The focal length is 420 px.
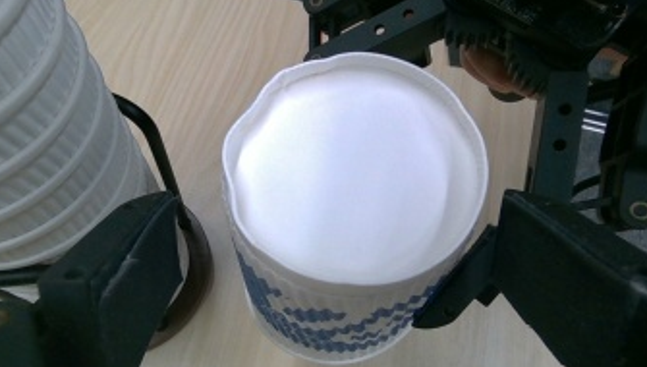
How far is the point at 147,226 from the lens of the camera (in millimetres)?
79

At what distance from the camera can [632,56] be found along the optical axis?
127mm

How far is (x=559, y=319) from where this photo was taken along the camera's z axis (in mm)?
75

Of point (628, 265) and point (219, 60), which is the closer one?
point (628, 265)

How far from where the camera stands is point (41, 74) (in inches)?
3.61

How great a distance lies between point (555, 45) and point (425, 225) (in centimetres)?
7.3

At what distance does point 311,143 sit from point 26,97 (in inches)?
2.58

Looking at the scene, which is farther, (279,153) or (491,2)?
(491,2)

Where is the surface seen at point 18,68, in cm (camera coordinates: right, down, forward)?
(-6.7, -2.5, 8.6)

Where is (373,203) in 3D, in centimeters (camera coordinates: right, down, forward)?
(1.1, 0.4, 9.1)

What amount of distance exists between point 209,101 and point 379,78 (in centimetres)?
25.8

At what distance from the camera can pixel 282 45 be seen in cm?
37.7

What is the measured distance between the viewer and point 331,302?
0.297 ft

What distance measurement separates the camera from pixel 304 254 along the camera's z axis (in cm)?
8.6

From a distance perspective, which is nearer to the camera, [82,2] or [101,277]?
[101,277]

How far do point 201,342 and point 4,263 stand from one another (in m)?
0.142

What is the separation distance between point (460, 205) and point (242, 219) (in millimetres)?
46

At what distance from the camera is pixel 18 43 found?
0.085 meters

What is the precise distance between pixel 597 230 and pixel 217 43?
35.1 centimetres

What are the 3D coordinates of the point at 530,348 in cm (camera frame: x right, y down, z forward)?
(13.0, 10.5, 27.2)

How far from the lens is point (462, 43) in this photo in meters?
0.141

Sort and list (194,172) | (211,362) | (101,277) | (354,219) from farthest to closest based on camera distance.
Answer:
1. (194,172)
2. (211,362)
3. (354,219)
4. (101,277)

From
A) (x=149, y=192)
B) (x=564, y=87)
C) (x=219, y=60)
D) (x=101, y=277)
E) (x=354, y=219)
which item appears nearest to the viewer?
(x=101, y=277)
